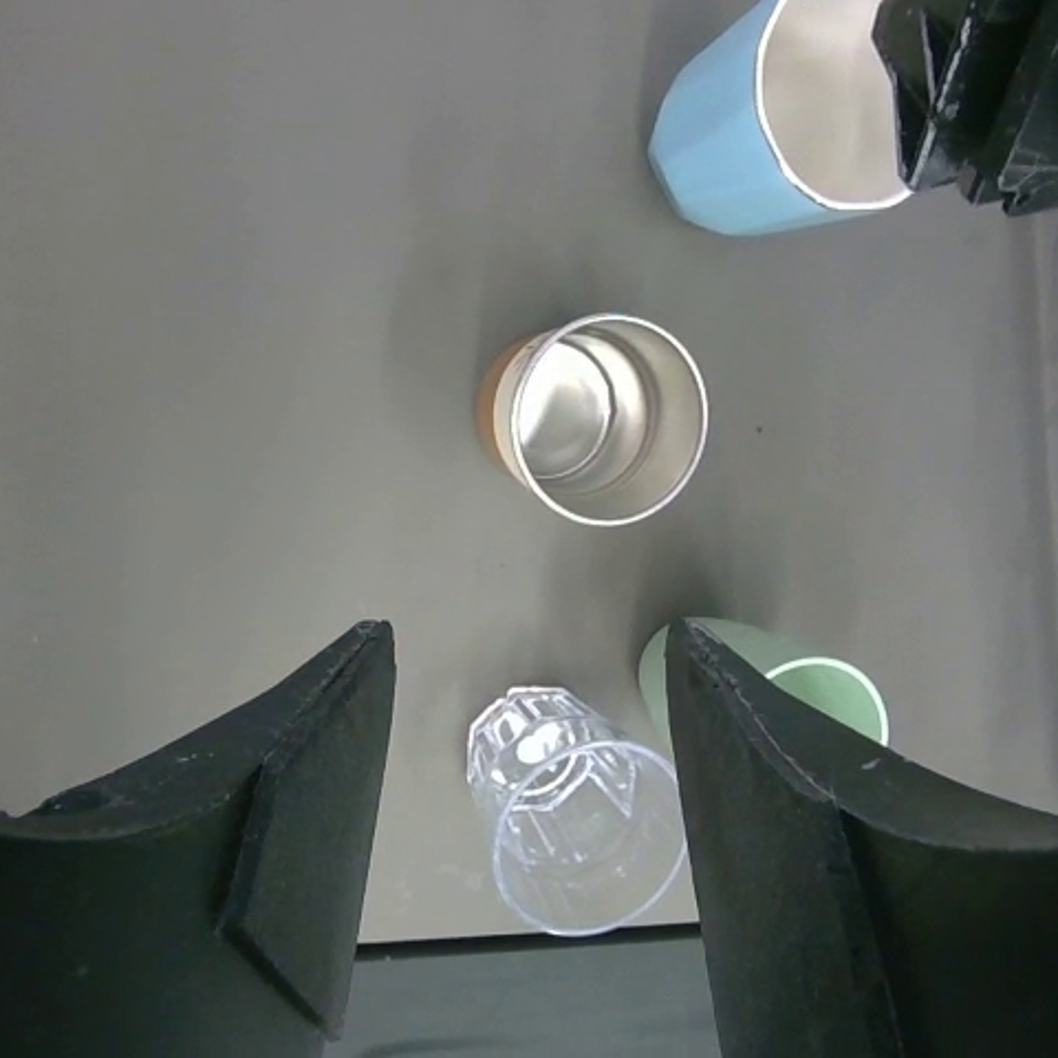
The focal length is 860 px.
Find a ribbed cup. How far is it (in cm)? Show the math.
Location: (578, 818)
Opposite edges: (546, 689), (612, 927)
Span in pixels = sqrt((612 - 546)^2 + (927 - 689)^2) = 247 px
True span ≈ 11.1 cm
Depth = focal length * true span / span in pixels = 860 * 11.1 / 247 = 38.6 cm
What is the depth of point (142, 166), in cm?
33.2
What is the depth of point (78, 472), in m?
0.35
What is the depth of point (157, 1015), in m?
0.06
